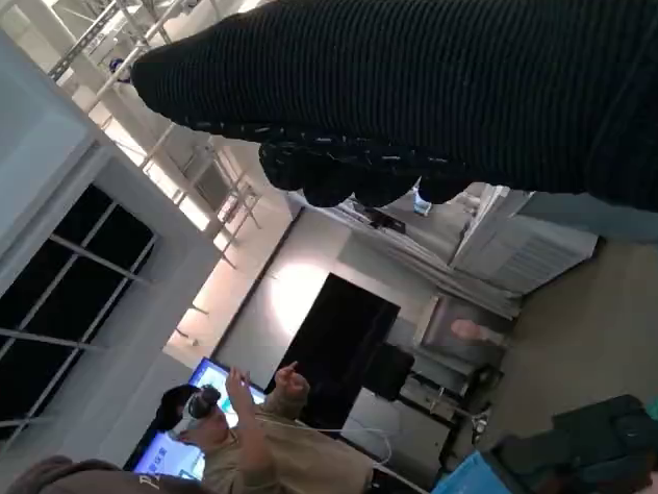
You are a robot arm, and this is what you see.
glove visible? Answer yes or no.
yes
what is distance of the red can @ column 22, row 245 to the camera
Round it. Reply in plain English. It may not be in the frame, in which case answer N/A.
N/A
